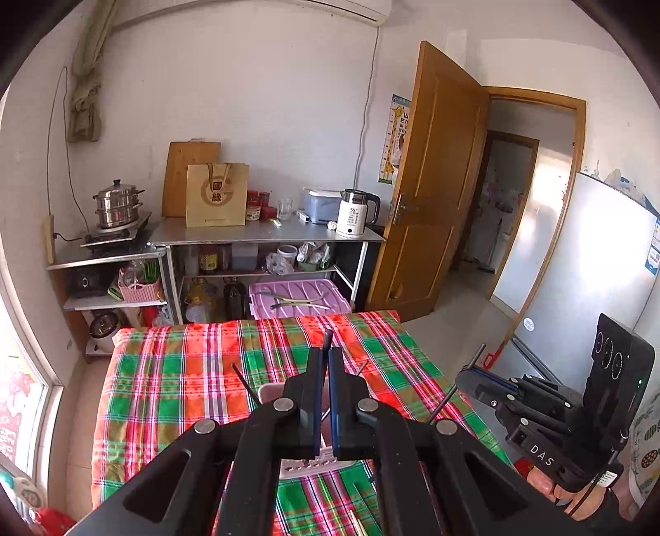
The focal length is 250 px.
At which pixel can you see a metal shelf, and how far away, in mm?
(263, 235), 1163 mm

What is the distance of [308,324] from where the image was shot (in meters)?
0.665

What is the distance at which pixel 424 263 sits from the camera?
170.0 cm

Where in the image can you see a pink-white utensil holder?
(272, 394)

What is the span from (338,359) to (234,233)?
115.1cm

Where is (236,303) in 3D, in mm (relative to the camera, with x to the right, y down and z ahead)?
(-583, 96, 1565)

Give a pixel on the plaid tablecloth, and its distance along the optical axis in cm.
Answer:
[173,371], 44.1 cm

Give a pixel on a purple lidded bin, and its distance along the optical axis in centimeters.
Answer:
[296,297], 144.3 centimeters

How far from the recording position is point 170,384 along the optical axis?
0.413 metres

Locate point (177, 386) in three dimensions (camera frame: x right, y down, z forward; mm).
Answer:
(-298, 194, 414)

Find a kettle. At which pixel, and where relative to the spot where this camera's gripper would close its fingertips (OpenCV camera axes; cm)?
(354,212), offset (14.0, -41.4, 109.6)

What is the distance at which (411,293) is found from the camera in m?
1.809

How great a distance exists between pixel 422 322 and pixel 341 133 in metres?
1.582

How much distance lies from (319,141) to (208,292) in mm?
1174

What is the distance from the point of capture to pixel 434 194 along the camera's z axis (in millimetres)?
1394

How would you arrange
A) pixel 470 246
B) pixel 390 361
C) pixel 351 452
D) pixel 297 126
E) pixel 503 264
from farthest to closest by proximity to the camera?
pixel 470 246
pixel 503 264
pixel 297 126
pixel 390 361
pixel 351 452

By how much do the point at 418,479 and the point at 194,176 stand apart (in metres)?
1.269

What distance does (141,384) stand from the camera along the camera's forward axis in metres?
0.388

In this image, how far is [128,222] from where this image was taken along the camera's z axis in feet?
2.993

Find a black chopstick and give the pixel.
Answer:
[327,340]

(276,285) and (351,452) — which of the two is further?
(276,285)

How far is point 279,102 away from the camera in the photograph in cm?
116.3

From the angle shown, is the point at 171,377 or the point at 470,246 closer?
the point at 171,377
